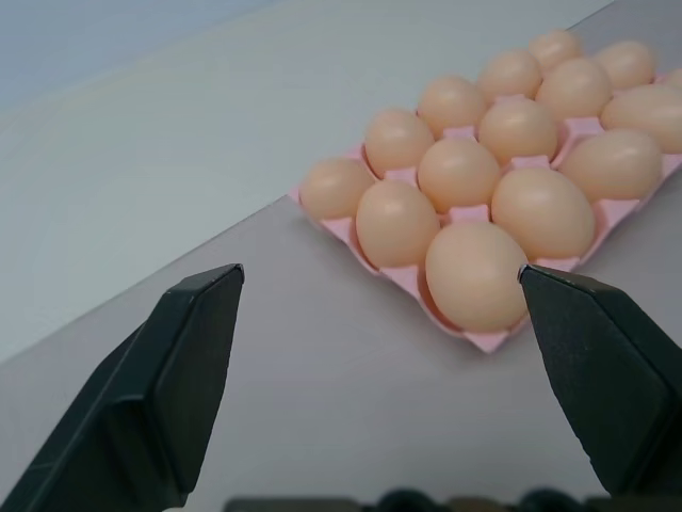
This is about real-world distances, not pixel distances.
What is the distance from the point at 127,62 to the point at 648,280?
1.951 feet

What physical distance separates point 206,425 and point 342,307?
13.3cm

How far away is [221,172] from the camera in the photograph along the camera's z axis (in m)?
0.31

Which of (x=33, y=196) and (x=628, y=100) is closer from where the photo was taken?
(x=628, y=100)

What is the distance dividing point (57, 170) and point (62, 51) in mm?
220

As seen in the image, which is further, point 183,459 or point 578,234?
point 578,234

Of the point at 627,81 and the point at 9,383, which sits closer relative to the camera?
the point at 9,383

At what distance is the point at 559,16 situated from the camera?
421 millimetres

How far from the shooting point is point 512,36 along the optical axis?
15.97 inches

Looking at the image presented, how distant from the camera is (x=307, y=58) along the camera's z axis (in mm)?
446

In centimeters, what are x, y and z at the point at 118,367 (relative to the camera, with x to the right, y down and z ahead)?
(-3.4, 1.7, 6.4)

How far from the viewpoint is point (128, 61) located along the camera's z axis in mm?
530

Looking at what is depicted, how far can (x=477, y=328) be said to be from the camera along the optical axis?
164 millimetres

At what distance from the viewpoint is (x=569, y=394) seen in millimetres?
84

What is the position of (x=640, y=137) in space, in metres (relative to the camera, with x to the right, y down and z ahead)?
(0.138, -0.056, 0.190)

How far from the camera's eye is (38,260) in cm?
27.4

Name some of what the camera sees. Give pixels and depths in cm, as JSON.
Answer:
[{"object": "carton", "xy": [485, 340], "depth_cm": 16.3}]

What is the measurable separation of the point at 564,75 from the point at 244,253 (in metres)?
0.21
